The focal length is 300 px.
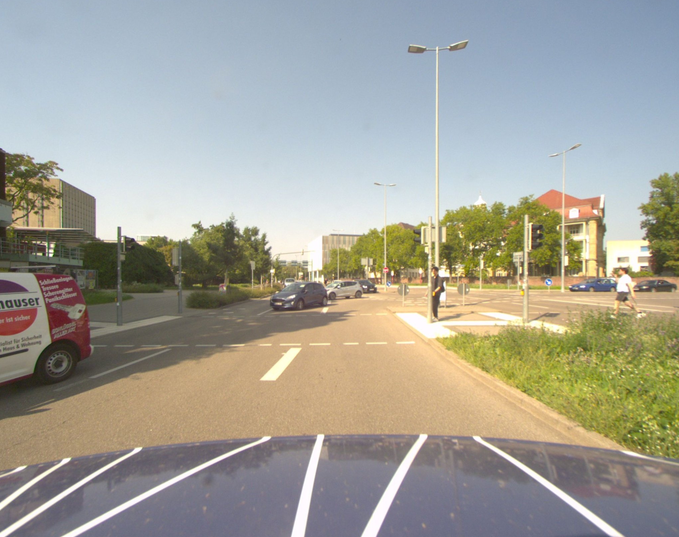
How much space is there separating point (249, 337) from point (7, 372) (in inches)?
212

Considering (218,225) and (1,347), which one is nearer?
(1,347)

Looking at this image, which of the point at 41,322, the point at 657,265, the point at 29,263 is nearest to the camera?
the point at 41,322

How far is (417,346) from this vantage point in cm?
744

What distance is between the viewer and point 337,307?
56.6ft

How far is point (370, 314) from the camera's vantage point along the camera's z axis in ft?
46.2

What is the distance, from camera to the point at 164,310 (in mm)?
15703

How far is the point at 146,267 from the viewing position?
3810 cm

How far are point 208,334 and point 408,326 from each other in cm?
657

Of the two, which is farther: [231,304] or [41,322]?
[231,304]

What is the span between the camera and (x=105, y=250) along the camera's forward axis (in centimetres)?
3587

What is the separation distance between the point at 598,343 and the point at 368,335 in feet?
16.4

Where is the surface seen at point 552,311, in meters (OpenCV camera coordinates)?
(9.55, 1.96, 14.26)

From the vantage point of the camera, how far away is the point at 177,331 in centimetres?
998

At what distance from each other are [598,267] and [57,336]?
325 feet

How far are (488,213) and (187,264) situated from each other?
2429 inches

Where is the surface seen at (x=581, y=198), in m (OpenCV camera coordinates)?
(54.56, -15.66, 73.63)

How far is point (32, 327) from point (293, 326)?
7.31 metres

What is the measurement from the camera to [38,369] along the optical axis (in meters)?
4.19

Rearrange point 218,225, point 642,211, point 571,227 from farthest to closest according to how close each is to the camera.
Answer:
point 571,227
point 642,211
point 218,225

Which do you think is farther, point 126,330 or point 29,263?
point 29,263

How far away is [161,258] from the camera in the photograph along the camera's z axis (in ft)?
143

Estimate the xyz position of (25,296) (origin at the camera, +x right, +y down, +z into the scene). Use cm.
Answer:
(-471, 42, 424)
